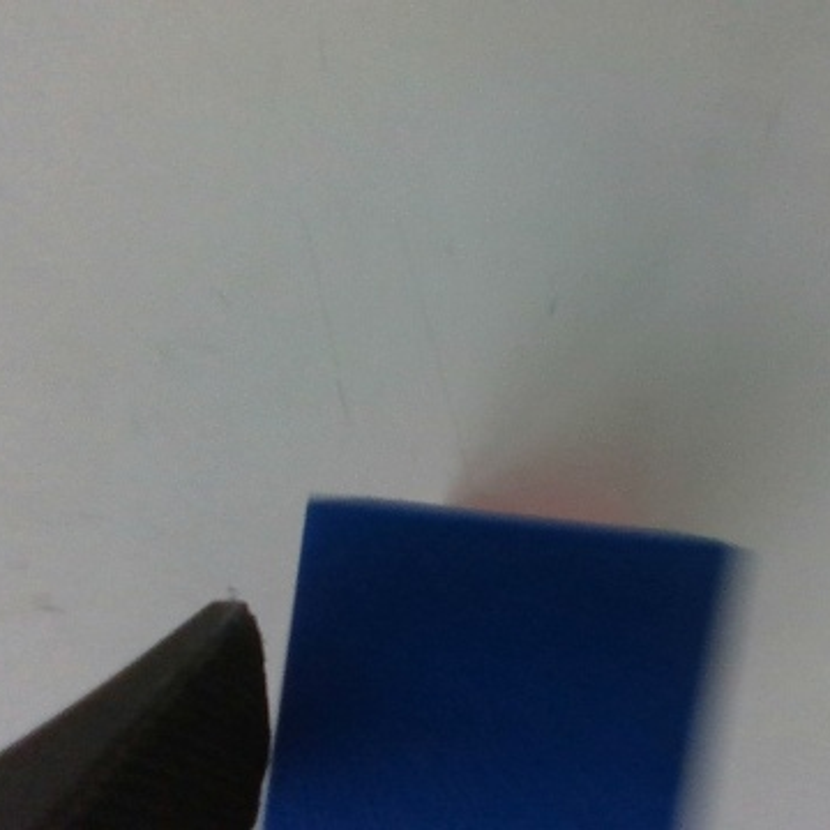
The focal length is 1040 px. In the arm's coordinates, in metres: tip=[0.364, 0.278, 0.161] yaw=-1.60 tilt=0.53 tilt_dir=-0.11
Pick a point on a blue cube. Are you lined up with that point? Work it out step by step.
Blue cube: at (501, 676)
Going straight down, the gripper lands at: (558, 689)
Gap right in the image: about -0.008 m
Gap up in the image: about 0.002 m
Image right, in the arm's axes = (cos(yaw), sin(yaw)) = (cos(-1.60), sin(-1.60)) = (-0.029, -1.000)
Image up, in the arm's axes = (-sin(yaw), cos(yaw)) = (1.000, -0.029)
Move = gap right * image right + gap up * image up = -0.008 * (-0.029, -1.000) + 0.002 * (1.000, -0.029) = (0.002, 0.008) m
New position = tip + move = (0.364, 0.278) + (0.002, 0.008) = (0.366, 0.286) m
Length of the move = sqrt(0.002^2 + 0.008^2) = 0.008 m
Lined up (within 0.02 m)? 0.008 < 0.02, so yes
